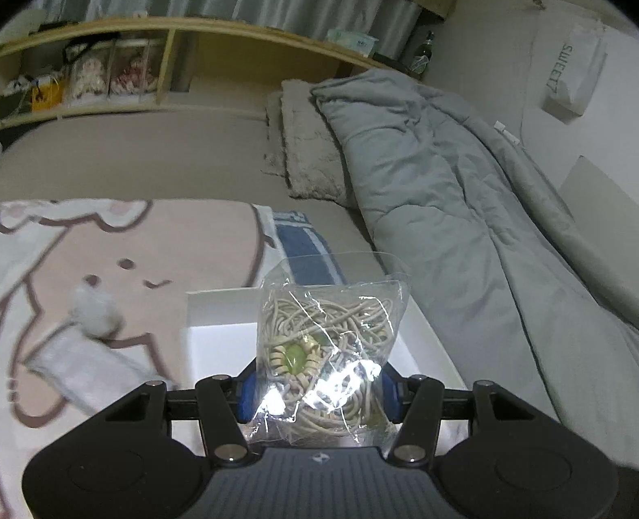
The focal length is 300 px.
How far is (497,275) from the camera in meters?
0.403

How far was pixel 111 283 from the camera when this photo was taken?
0.299 meters

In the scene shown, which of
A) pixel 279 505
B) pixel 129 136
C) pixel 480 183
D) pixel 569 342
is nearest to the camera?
pixel 279 505

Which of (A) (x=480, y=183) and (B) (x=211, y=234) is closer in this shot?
(B) (x=211, y=234)

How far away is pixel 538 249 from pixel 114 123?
1.037m

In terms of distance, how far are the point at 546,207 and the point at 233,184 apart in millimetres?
670

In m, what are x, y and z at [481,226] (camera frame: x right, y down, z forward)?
(0.296, -0.067, 0.500)

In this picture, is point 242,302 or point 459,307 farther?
point 459,307

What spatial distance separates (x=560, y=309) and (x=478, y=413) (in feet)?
1.278

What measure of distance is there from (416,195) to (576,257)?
38.4 centimetres

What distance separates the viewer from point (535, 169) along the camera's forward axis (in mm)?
668

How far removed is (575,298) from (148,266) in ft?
2.028

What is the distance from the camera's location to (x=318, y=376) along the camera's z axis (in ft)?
0.406

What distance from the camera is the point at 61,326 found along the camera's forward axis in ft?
0.738

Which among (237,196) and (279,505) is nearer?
(279,505)

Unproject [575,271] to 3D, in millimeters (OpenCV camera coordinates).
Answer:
(555, 7, 482)

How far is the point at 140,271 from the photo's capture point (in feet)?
1.076

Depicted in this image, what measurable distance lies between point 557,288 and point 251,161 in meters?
0.677

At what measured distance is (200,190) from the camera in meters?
0.534

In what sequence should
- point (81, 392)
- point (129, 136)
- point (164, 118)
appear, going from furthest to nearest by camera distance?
point (164, 118) > point (129, 136) > point (81, 392)

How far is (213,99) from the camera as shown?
3.009 feet

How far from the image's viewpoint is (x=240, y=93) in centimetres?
102.1

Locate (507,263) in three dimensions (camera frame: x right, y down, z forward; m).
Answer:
(0.292, -0.002, 0.409)
